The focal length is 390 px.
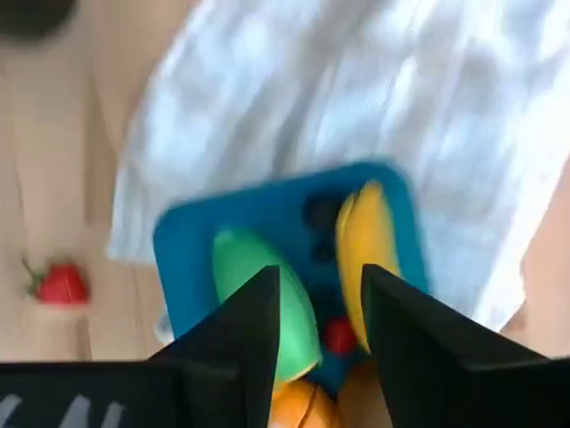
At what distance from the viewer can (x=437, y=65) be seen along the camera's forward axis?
0.730 feet

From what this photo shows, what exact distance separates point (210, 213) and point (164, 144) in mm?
93

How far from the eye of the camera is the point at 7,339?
0.998 ft

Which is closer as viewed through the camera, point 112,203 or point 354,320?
point 354,320

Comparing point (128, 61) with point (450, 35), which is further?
point (128, 61)

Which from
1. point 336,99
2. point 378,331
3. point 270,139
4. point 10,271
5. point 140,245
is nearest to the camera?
point 378,331

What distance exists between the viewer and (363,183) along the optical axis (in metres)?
0.20

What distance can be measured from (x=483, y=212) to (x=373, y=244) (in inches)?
2.75

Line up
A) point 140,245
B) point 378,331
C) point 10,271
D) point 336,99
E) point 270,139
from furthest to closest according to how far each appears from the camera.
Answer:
point 10,271
point 140,245
point 270,139
point 336,99
point 378,331

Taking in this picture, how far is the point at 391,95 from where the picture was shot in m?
0.23

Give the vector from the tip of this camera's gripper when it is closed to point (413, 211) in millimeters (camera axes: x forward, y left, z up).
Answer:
(75, -50, 20)

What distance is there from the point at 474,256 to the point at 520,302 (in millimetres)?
50

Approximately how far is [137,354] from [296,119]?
20.7cm

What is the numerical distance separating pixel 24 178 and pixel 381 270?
30.4cm

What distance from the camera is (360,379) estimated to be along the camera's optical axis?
0.21 meters

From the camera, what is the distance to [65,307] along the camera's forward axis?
295 mm

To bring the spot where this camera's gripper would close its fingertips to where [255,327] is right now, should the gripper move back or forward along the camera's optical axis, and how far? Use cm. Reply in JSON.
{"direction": "back", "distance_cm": 3.9}

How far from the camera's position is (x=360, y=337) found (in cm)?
21.4

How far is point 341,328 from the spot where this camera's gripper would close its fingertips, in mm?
130

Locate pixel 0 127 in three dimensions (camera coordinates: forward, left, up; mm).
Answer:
(301, 221, 67)

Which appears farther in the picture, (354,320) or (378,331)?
(354,320)

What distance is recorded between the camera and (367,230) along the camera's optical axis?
20.6cm

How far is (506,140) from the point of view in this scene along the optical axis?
0.21 meters

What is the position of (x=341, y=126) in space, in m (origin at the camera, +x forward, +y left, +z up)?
(0.239, -0.035, 0.054)

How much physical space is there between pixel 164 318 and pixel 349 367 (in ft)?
0.41

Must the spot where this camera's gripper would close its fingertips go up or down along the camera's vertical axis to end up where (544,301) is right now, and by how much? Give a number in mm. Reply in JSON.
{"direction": "down", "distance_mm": 37}

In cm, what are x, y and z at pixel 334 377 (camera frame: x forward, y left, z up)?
(23.6, -3.0, -10.0)
